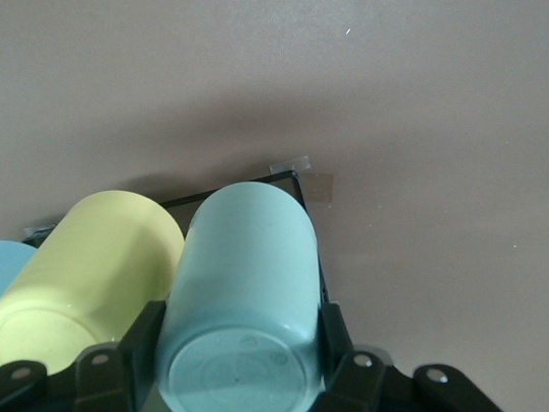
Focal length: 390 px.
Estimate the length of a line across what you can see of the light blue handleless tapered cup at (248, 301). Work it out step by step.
Actual size ≈ 5.8 cm
Opposite edges: (167, 301), (319, 301)
Size in the image = 319 − 167 = 152 px
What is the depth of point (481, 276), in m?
0.33
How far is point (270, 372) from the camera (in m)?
0.13
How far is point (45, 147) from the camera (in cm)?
29.8
